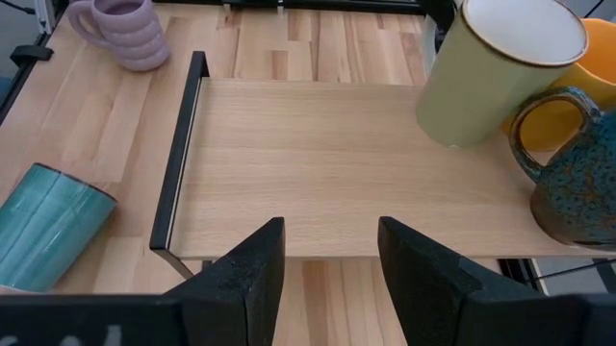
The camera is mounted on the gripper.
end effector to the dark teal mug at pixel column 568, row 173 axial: 12.6 cm
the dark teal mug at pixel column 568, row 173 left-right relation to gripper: Right
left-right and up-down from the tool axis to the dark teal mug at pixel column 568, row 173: Right 19.0 cm; down 2.7 cm
